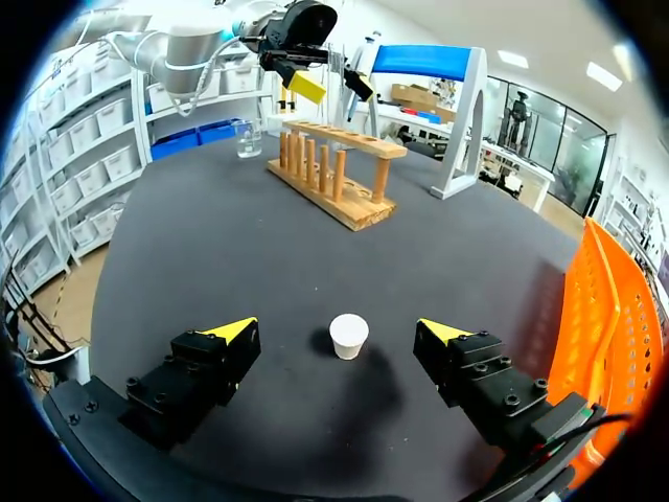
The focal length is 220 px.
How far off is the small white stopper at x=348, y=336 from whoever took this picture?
Approximately 113 mm.
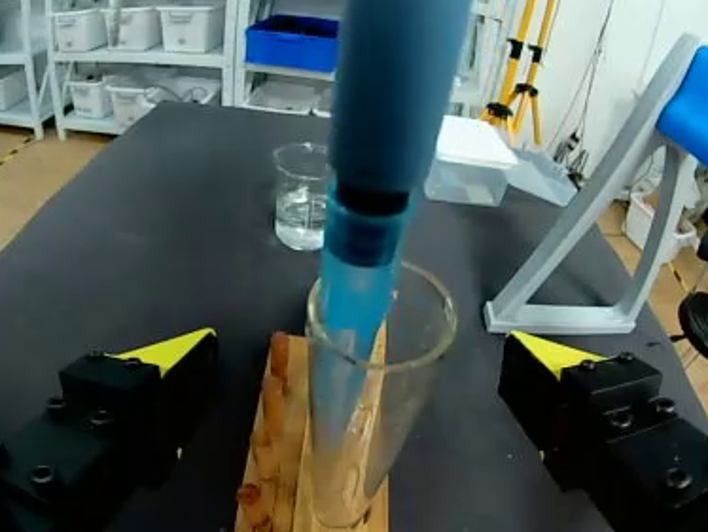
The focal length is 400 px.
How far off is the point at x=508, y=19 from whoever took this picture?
Approximately 1342 mm.
